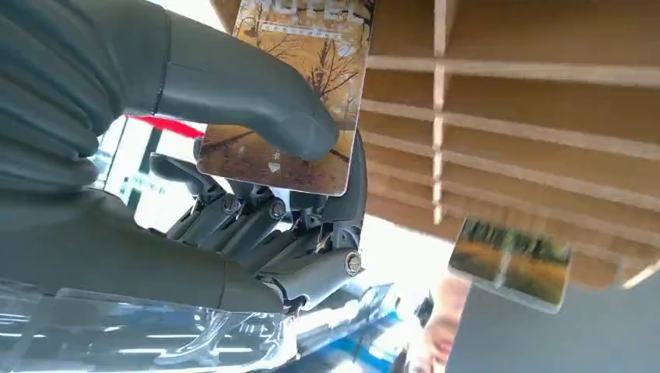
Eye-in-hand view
[request] I wonder if the surface at 394,18 is further away from the camera than the surface at 375,74.
[reply] No.
[request] Please tell me the depth of the surface at 230,19 as seen from the camera. Tell me briefly.
[reply] Approximately 15.9cm.
[request] Could you tell me how far apart the surface at 375,74 and the surface at 230,19 really are? Tell me briefly.
[reply] Best guess: 7.4cm.
